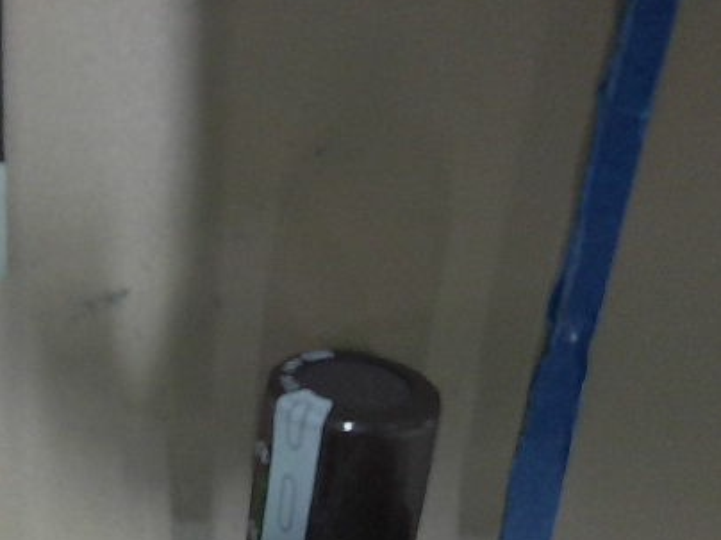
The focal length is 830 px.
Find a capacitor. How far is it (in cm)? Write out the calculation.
Position in the image: (348, 419)
Edges: (251, 497), (416, 528)
Apparent size = √((416 - 251)² + (528 - 497)²) = 168 px
Physical size ≈ 2.9 cm
Depth = focal length · physical size / apparent size = 830 · 2.9 / 168 = 14.3 cm
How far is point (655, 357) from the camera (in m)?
0.152
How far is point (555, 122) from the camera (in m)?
0.138
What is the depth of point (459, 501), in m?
0.166
